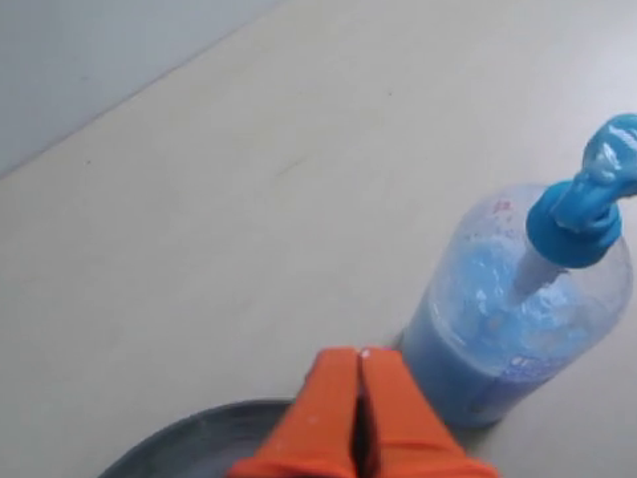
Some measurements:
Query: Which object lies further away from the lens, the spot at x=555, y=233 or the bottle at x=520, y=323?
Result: The farther one is the bottle at x=520, y=323.
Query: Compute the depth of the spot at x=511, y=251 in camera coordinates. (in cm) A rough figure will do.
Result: The spot at x=511, y=251 sits about 26 centimeters away.
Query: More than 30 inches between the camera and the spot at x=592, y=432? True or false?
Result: false
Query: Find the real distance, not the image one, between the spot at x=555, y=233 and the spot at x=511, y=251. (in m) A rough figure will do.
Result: Roughly 0.04 meters in a straight line.
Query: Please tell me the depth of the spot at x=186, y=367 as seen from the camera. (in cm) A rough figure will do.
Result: 44 centimeters, roughly.
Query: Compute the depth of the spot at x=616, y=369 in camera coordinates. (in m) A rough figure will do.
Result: 0.45 meters, roughly.
